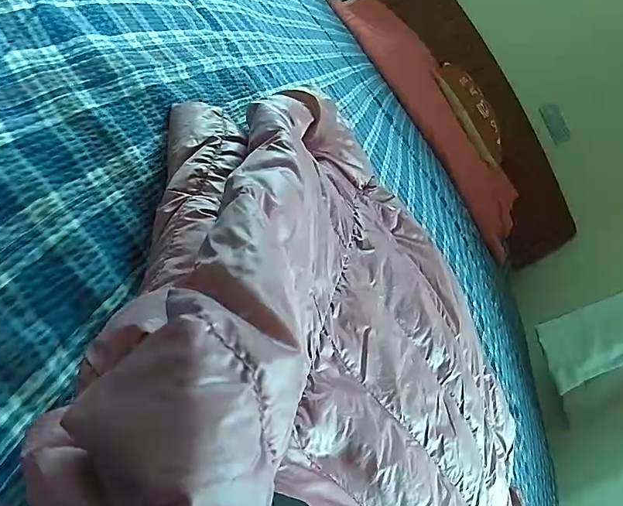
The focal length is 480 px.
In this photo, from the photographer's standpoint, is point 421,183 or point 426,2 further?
point 426,2

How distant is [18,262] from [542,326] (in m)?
1.269

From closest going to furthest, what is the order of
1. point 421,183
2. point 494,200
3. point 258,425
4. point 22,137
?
point 258,425 < point 22,137 < point 421,183 < point 494,200

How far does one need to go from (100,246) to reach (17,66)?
9.4 centimetres

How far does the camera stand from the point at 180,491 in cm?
6.4

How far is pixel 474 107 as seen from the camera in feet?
5.183

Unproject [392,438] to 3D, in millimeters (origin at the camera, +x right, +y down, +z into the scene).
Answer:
(47, 98, 246)

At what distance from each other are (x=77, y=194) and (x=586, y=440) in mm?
1418

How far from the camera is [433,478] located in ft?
0.856

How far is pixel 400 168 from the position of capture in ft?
2.557

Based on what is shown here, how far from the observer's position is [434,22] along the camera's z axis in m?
1.761

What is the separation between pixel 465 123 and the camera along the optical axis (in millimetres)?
1568

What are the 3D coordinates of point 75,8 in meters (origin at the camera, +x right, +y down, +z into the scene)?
(-0.122, -0.147, 0.226)

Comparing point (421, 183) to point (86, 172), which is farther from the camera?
point (421, 183)

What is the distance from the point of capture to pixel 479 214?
1601 mm

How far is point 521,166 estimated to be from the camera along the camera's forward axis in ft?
6.386

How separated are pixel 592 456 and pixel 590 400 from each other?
155mm

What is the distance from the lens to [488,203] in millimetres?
1636

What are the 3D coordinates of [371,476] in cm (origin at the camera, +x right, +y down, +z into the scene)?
(3.5, 11.2, 22.8)

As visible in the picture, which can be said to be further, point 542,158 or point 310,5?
point 542,158

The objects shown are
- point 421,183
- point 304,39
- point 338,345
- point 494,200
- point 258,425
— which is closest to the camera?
point 258,425

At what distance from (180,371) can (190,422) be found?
0.033 ft
